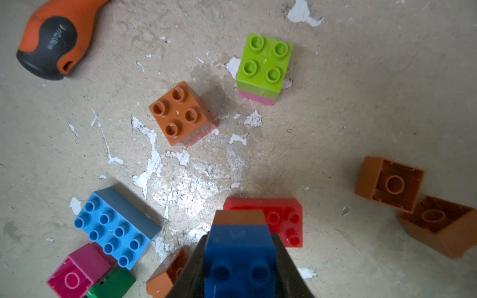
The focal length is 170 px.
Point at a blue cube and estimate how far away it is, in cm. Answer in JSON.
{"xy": [115, 225], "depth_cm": 14.2}
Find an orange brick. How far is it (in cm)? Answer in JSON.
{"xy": [181, 113], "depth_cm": 11.7}
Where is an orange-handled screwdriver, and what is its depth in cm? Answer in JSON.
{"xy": [58, 31], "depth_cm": 13.4}
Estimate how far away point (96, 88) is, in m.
0.16
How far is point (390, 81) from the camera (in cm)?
14.5
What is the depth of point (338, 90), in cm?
14.8
